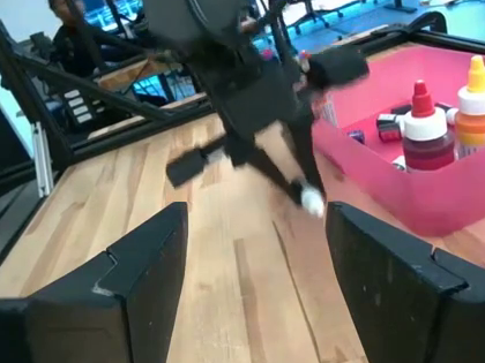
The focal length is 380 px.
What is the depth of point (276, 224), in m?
0.377
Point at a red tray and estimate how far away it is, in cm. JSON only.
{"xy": [440, 199], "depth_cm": 27.0}
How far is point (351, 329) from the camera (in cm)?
25.1
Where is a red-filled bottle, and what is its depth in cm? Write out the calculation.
Position in the image: (427, 136)
Edge pixels: (404, 126), (446, 126)
Span in the image = 446 - 404 = 42 px
True span ~ 2.9 cm
Depth = focal length * true span / span in the image = 380 * 2.9 / 42 = 26.2 cm
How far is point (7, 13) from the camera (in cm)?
330.4
